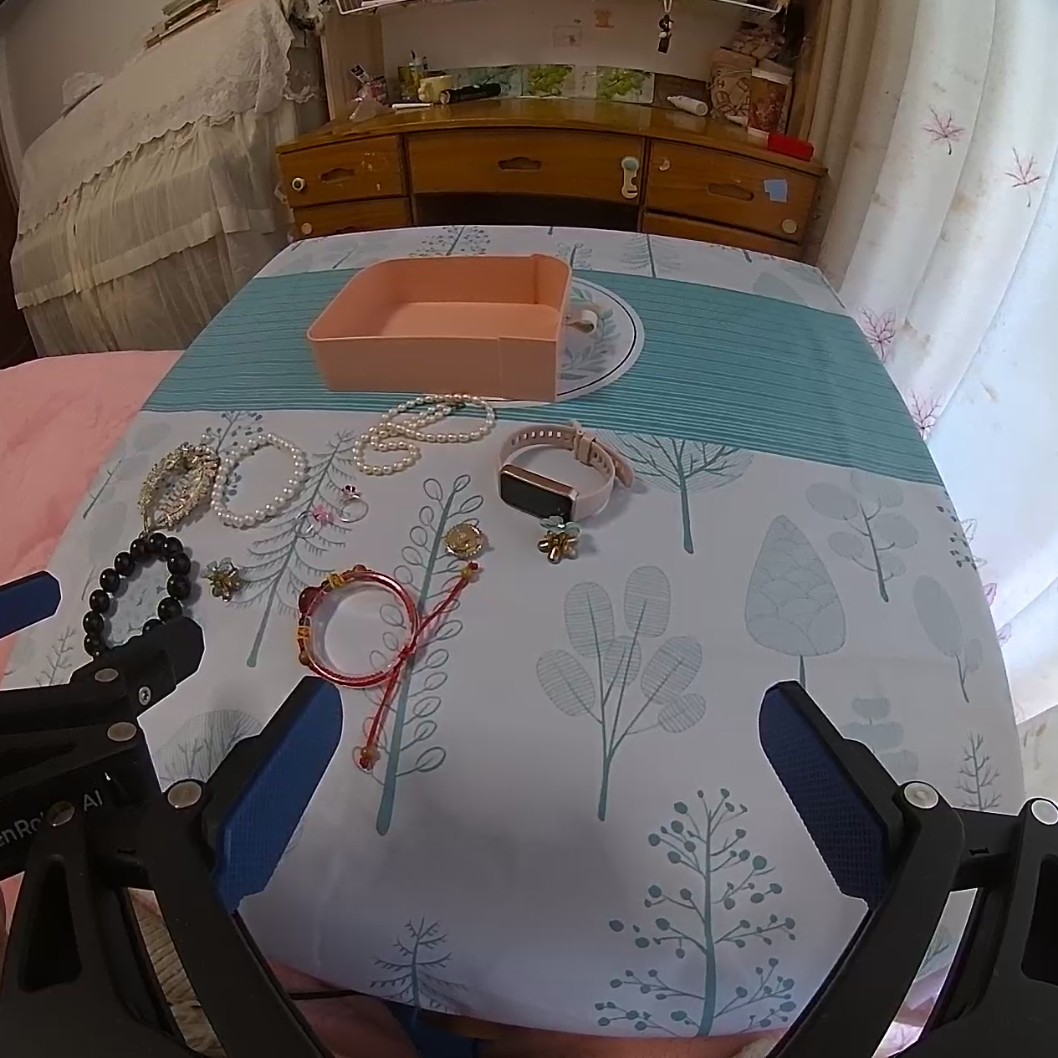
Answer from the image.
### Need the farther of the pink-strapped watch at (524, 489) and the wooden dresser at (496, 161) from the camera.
the wooden dresser

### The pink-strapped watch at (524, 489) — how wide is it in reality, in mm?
74 millimetres

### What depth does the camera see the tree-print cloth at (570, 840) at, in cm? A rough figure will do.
18 centimetres

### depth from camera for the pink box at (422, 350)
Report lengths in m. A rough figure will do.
0.30 metres

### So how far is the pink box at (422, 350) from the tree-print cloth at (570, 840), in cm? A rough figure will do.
29 centimetres

